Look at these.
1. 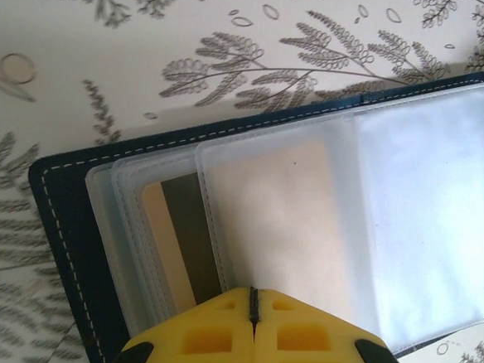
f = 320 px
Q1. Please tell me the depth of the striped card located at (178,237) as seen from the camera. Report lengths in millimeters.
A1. About 89 mm

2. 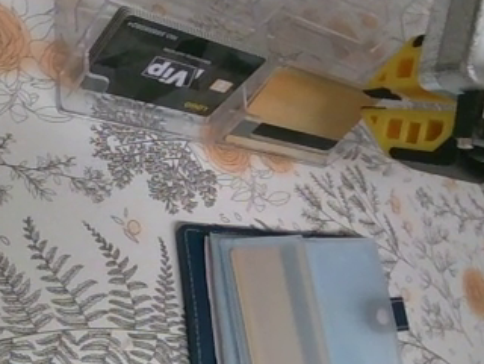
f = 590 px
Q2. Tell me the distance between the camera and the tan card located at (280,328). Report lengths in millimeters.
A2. About 319 mm

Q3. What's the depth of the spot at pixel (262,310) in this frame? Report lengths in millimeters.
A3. About 313 mm

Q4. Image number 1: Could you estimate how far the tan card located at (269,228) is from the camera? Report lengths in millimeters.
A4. About 95 mm

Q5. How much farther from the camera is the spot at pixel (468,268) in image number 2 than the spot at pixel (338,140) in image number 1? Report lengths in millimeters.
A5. 393 mm

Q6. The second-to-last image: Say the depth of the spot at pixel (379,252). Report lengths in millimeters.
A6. About 110 mm

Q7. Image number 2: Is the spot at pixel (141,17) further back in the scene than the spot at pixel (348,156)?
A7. No

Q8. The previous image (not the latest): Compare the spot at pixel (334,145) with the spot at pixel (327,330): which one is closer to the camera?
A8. The spot at pixel (327,330)

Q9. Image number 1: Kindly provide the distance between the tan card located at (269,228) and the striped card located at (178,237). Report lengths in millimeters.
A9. About 26 mm

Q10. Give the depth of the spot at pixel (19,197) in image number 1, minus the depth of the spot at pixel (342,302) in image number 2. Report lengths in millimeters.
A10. -272 mm

